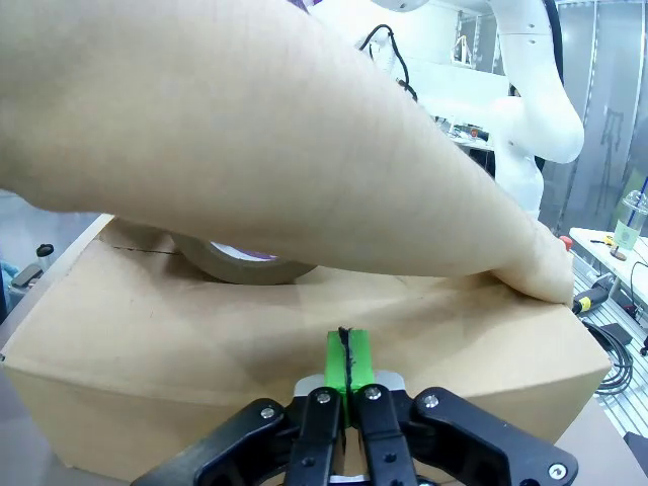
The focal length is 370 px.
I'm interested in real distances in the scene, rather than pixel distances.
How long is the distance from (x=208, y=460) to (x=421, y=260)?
0.113 m

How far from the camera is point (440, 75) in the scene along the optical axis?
2061 mm

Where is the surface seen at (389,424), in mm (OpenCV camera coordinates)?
(19, 50, 93)

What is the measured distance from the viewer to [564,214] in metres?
3.122

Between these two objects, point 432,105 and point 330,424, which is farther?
point 432,105

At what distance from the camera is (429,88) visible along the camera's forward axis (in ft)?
6.991

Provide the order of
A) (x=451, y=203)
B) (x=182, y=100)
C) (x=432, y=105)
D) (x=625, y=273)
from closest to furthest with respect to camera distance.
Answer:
(x=182, y=100)
(x=451, y=203)
(x=625, y=273)
(x=432, y=105)

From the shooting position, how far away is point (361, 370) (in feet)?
0.422

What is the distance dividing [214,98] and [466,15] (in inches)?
197.44

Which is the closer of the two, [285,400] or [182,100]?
[182,100]

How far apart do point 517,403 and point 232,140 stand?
0.185 m

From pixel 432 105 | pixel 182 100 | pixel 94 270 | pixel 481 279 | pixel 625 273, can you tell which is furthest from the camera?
pixel 432 105

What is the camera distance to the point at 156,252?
23.6 cm

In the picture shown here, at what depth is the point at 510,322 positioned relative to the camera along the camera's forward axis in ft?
0.672

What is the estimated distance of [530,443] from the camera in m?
0.076

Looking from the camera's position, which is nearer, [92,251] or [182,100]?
[182,100]

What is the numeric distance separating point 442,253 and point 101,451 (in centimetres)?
21.0

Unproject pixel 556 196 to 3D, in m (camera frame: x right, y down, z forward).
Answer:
(2.437, -0.509, 3.215)

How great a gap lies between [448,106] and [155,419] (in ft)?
7.712

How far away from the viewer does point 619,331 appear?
22.38 inches

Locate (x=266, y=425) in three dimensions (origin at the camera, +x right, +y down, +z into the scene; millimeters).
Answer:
(-16, 52, 97)

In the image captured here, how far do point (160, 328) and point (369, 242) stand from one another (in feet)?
0.379

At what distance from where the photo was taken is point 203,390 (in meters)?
0.143
